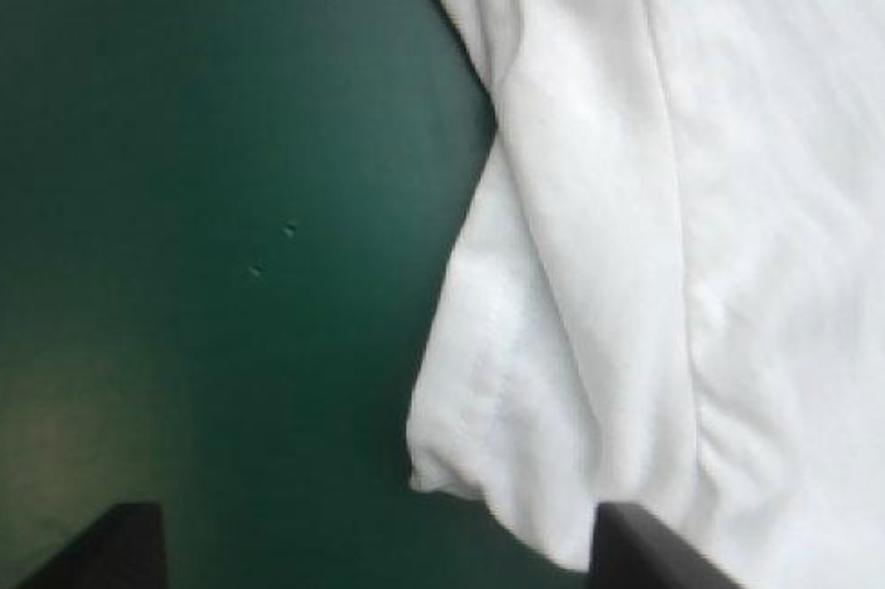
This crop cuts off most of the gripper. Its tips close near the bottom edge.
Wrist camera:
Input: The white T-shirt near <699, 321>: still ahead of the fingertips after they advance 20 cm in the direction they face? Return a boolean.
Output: False
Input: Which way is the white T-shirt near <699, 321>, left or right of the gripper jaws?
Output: With the gripper as reference, the white T-shirt near <699, 321> sits to the right.
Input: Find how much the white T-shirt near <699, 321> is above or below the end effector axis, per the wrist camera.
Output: Viewed through the wrist-mounted camera, the white T-shirt near <699, 321> is displaced vertically from the gripper's boresight by 0.2 cm up.
